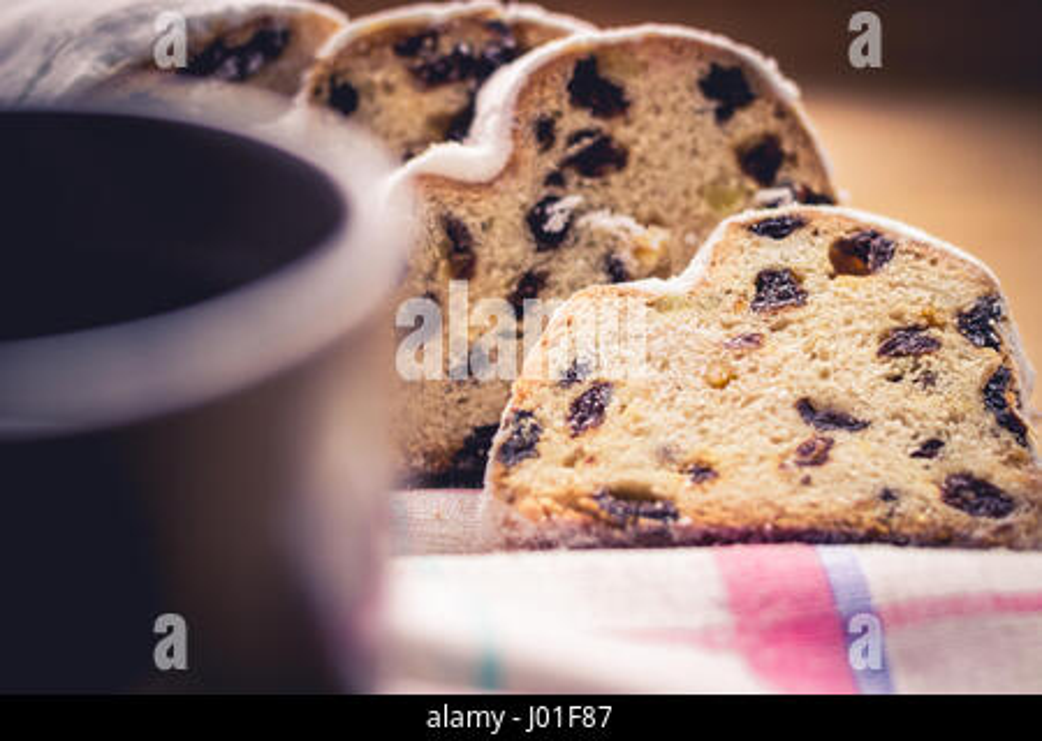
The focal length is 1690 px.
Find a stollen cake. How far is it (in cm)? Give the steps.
Location: (589, 197)
Opposite edges: (399, 415), (746, 49)
Span in the image = √((746 - 399)² + (415 - 49)²) = 504 px
True span ≈ 10.0 cm
Distance = focal length × true span / span in the image = 1690 × 10.0 / 504 = 33.5 cm
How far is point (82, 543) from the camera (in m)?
0.167
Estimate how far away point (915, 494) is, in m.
0.293
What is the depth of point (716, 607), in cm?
26.7
